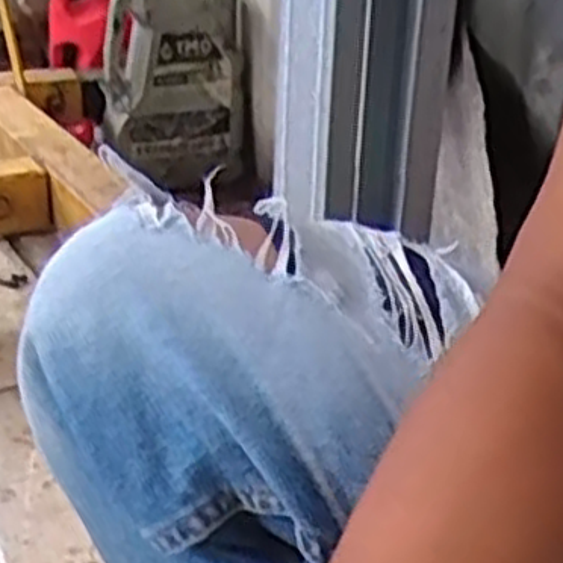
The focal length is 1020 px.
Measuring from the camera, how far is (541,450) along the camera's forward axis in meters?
0.290

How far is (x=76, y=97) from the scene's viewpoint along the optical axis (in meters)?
1.610

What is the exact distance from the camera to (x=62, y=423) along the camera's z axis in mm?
399

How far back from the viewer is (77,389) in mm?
383

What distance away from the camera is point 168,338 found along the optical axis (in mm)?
382

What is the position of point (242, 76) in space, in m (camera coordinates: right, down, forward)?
(-0.059, -0.309, 1.597)

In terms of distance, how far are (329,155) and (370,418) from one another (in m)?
0.485

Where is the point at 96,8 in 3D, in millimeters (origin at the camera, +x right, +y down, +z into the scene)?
(-289, -422, 1643)

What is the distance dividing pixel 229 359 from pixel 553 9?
37.17 inches

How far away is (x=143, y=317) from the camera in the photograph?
0.387m

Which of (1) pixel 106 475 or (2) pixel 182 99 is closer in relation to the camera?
(1) pixel 106 475

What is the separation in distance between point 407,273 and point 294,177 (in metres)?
0.463

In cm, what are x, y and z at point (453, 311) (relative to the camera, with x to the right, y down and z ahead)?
(6.7, 1.2, 40.0)

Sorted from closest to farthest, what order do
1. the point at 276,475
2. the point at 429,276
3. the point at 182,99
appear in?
the point at 276,475
the point at 429,276
the point at 182,99

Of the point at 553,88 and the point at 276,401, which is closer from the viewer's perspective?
the point at 276,401

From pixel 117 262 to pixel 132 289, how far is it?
0.046 feet

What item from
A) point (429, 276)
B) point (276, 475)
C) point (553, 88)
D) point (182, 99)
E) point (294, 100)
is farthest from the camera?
point (182, 99)

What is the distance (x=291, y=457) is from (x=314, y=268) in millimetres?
75

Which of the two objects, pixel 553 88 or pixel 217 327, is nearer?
pixel 217 327

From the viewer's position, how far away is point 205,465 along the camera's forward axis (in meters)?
0.372

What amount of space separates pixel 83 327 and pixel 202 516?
0.085 meters

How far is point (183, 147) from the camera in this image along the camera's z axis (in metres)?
1.627

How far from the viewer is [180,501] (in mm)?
371
